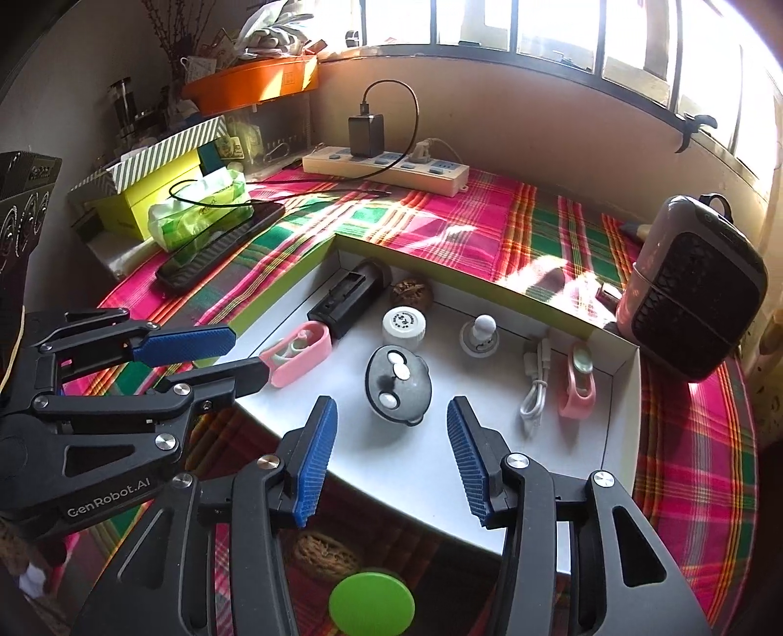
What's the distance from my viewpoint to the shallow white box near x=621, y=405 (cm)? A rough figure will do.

~14 cm

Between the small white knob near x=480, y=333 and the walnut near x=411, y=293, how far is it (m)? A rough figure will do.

~0.05 m

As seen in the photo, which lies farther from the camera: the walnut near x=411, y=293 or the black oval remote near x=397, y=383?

the walnut

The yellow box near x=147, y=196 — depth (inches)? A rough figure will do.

~12 in

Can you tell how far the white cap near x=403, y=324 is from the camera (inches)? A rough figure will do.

~7 in

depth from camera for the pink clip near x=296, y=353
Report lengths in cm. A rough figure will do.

~18 cm

